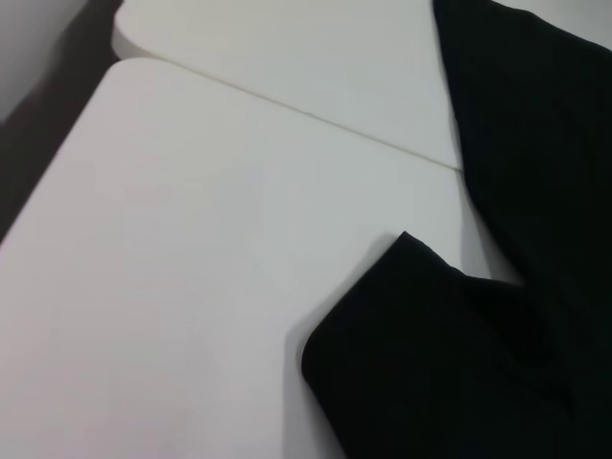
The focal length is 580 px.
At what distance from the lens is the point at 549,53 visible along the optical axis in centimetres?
55.5

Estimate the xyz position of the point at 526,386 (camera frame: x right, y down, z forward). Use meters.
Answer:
(0.108, 0.074, 0.281)

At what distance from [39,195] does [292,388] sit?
13.5 centimetres

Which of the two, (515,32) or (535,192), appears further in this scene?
(515,32)

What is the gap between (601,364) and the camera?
0.308m

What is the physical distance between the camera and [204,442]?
0.209m

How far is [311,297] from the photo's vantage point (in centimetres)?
27.1

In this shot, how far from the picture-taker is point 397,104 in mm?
408

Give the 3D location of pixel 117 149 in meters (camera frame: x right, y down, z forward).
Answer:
(-0.089, -0.041, 0.286)

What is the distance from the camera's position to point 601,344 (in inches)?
12.52

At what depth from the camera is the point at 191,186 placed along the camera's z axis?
11.36 inches

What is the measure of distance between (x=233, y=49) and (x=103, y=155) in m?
0.136

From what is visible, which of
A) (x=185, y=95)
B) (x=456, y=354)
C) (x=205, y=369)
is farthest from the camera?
(x=185, y=95)

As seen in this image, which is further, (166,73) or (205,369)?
(166,73)

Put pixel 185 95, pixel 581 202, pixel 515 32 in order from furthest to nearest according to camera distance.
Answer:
pixel 515 32 > pixel 581 202 > pixel 185 95

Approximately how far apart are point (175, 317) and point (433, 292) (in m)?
0.134

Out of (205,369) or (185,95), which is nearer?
(205,369)

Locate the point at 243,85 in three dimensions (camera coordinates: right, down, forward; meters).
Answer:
(-0.034, -0.090, 0.355)

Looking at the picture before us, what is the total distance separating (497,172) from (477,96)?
0.295 feet

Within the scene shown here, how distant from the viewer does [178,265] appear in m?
0.255

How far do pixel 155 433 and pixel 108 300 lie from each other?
5.7cm

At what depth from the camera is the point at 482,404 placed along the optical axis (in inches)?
10.38

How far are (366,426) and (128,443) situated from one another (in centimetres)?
9.3
